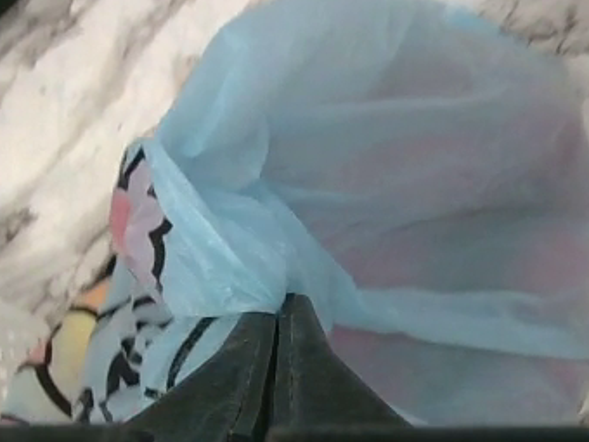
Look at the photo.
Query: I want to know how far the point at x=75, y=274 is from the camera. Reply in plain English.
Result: The point at x=75, y=274 has a depth from the camera of 41.2 centimetres.
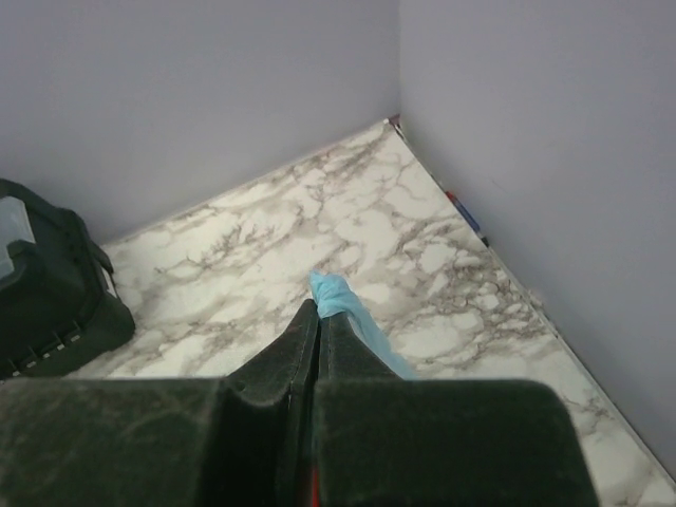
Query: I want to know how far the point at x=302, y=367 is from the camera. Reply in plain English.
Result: The point at x=302, y=367 has a depth from the camera of 8.7 centimetres.
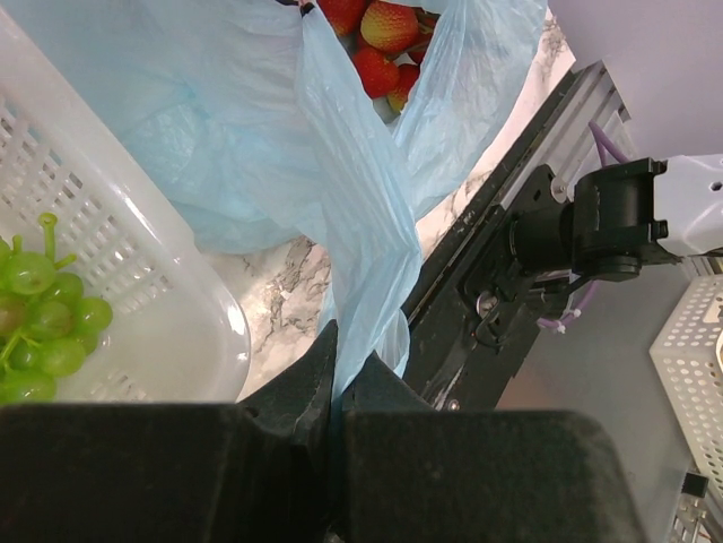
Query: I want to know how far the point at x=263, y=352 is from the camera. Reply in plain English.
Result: The point at x=263, y=352 has a depth from the camera of 30.0 centimetres.
